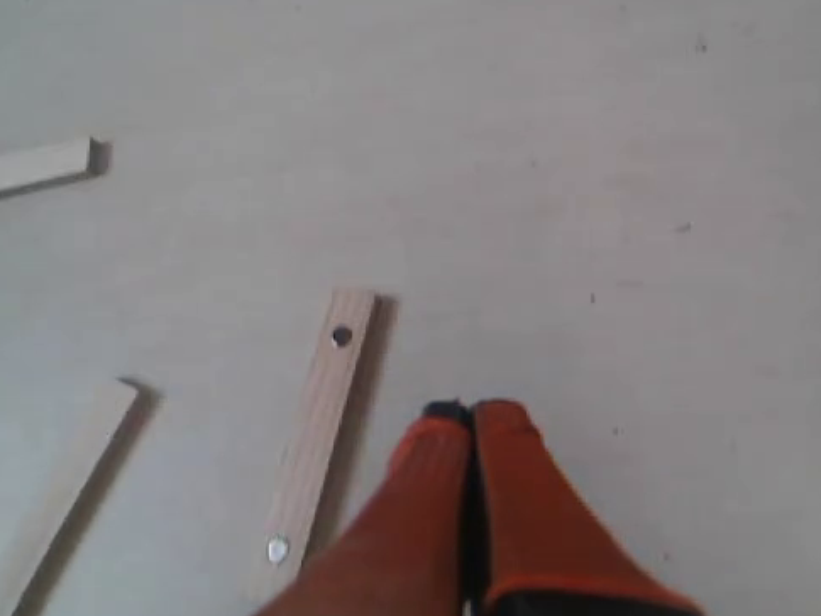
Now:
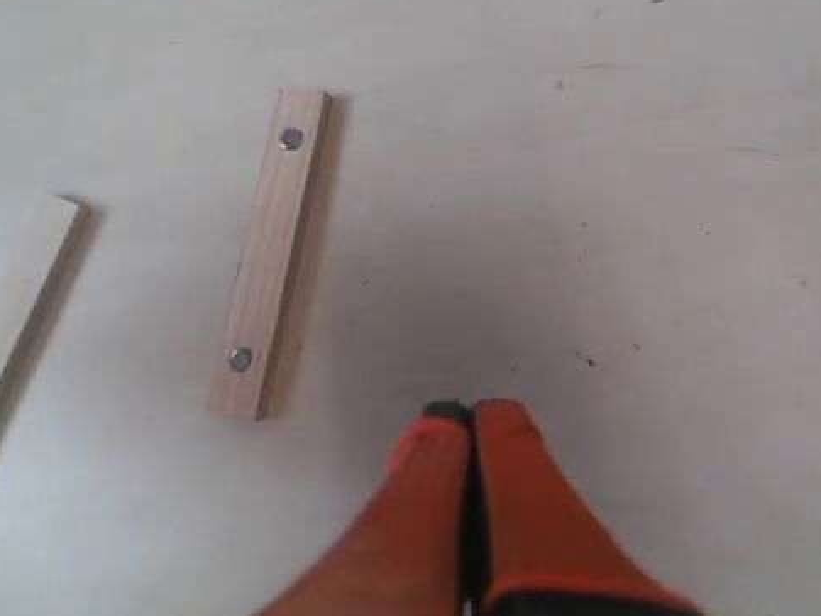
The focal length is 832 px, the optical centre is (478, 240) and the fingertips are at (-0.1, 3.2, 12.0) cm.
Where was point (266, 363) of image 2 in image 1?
[304, 550]
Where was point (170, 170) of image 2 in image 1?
[226, 359]
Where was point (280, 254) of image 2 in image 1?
[324, 444]
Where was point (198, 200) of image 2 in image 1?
[250, 389]
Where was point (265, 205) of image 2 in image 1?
[313, 397]
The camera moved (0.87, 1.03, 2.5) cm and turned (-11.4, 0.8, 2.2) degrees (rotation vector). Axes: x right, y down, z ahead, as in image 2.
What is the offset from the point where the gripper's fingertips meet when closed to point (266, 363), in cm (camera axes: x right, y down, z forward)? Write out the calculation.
Match in image 1: (304, 550)
Lens distortion: small
Without the rotation = (304, 550) rotated by (11.4, -0.8, -2.2) degrees = (310, 379)
Shift in x = 310 - 266 = 44 px
Pixels from centre = 310 - 478 = -168 px
Depth = (focal length × move right - pixels from centre × move ahead) / shift = (832 × 0.87 - (-168) × 2.5) / 44 = (723.84 - (-420)) / 44 = 1143.84 / 44 = 26.0 cm
Right of the camera = (x - centre x) × depth / focal length = (266 - 478) × 26.0 / 832 = -6.6 cm
Down from the camera = (y - centre y) × depth / focal length = (363 - 240) × 26.0 / 832 = 3.8 cm
From the fingertips = (right, down, depth) - fingertips = (-6.6, 3.8, 26.0) - (-0.1, 3.2, 12.0) = (-6.5, 0.6, 14.0) cm
Is that point where the fingertips would close? no
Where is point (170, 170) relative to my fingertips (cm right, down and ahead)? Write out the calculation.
Match in image 1: (226, 359)
Lens distortion: small
Without the rotation = (226, 359) rotated by (11.4, -0.8, -2.2) degrees = (217, 203)
Shift in x = 217 - 170 = 47 px
Pixels from centre = 217 - 478 = -261 px
Depth = (focal length × move right - pixels from centre × move ahead) / shift = (832 × 0.87 - (-261) × 2.5) / 47 = (723.84 - (-652.5)) / 47 = 1376.34 / 47 = 29.3 cm
Right of the camera = (x - centre x) × depth / focal length = (170 - 478) × 29.3 / 832 = -10.8 cm
Down from the camera = (y - centre y) × depth / focal length = (170 - 240) × 29.3 / 832 = -2.5 cm
From the fingertips = (right, down, depth) - fingertips = (-10.8, -2.5, 29.3) - (-0.1, 3.2, 12.0) = (-10.7, -5.7, 17.3) cm
Is that point where the fingertips would close? no
